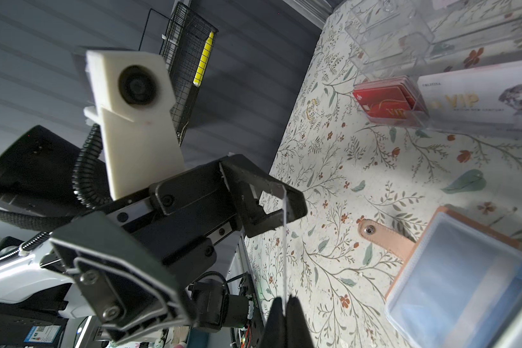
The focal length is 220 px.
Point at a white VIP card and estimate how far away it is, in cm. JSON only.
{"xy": [493, 93], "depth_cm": 15.9}
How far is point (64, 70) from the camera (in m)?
0.52
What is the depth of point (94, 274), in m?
0.11
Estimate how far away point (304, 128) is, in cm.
55.5
